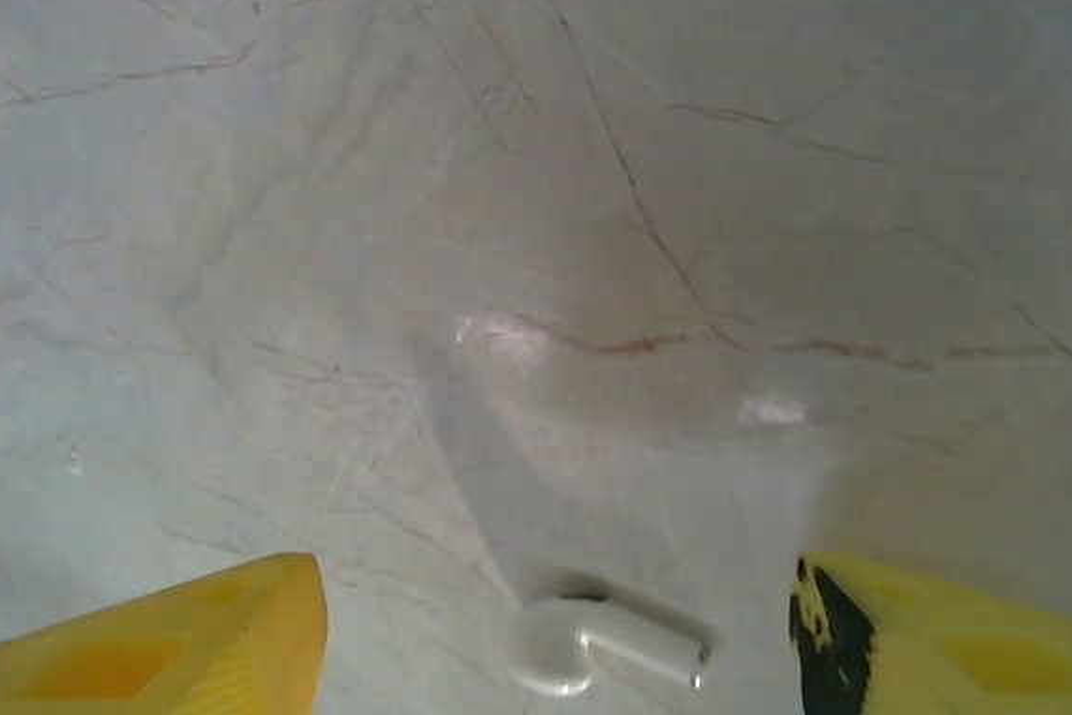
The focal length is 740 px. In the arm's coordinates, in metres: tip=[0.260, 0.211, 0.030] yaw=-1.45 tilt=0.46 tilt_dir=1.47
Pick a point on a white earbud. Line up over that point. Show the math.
White earbud: at (555, 635)
Spot straight below the gripper: (613, 506)
Gap right in the picture ≈ -0.011 m
Gap up in the picture ≈ -0.029 m
Picture right, in the arm's axes = (cos(yaw), sin(yaw)) = (cos(-1.45), sin(-1.45)) = (0.121, -0.993)
Picture up, in the arm's axes = (-sin(yaw), cos(yaw)) = (0.993, 0.121)
Move = gap right * picture right + gap up * picture up = -0.011 * (0.121, -0.993) + (-0.029) * (0.993, 0.121) = (-0.030, 0.007) m
Goal = tip + move = (0.260, 0.211) + (-0.030, 0.007) = (0.230, 0.218) m
Length of the move = sqrt((-0.030)^2 + 0.007^2) = 0.031 m
Lined up already (within 0.02 m)? 0.031 >= 0.02, so no
